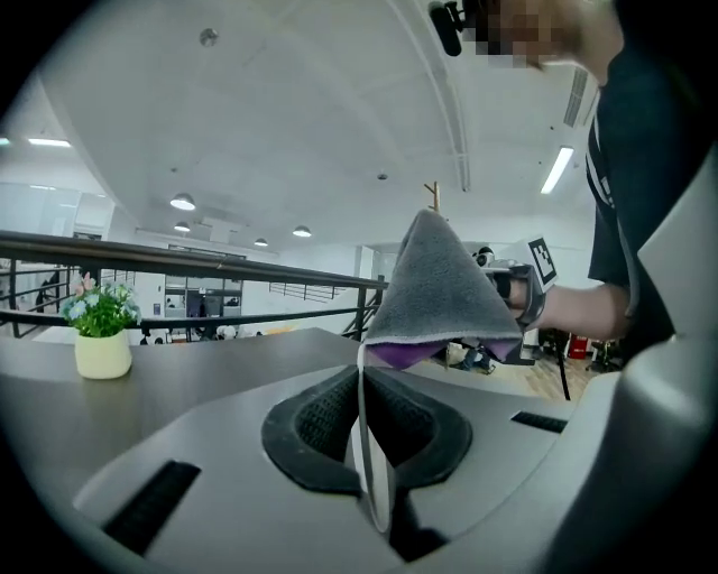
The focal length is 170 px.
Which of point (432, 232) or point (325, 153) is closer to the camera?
point (432, 232)

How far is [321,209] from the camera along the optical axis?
5.249 m

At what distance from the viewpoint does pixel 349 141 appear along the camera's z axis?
8.759 feet

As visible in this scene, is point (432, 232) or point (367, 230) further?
point (367, 230)

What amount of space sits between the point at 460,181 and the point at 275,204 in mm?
5334

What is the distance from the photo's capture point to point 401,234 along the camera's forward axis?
4.356 m

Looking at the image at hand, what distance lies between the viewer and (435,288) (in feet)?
0.443

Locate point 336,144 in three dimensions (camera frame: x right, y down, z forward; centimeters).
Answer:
(-44.3, -272.2, 273.2)

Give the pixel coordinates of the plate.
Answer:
(371,448)

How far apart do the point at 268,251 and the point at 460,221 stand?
719.6cm

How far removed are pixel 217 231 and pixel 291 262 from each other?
299.7 cm

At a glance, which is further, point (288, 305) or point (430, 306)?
point (288, 305)

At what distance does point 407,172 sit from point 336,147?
1683 mm

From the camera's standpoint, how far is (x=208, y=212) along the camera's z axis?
4.399 metres

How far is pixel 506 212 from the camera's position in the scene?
2.990 meters

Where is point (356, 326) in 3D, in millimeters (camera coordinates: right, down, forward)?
(-22, 347, 1351)

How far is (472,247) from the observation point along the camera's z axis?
3.657m

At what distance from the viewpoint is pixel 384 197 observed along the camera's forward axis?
175.49 inches
